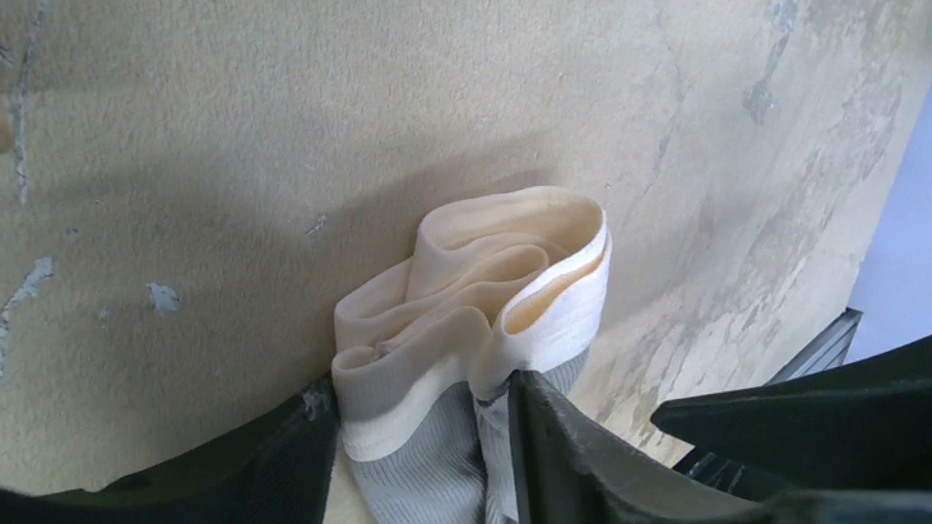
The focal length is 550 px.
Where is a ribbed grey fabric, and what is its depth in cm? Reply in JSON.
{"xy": [421, 485], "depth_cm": 16.1}
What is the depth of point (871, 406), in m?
0.172
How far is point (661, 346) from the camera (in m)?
0.291
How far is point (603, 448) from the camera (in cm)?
9.3
